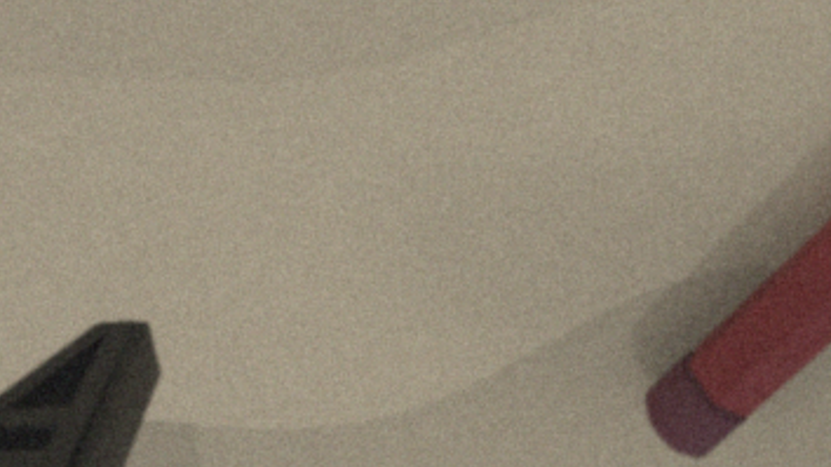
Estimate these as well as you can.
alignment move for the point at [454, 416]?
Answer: Translate 0.021 meters to the left and 0.040 meters down.
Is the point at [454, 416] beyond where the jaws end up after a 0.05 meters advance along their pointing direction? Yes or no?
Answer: no
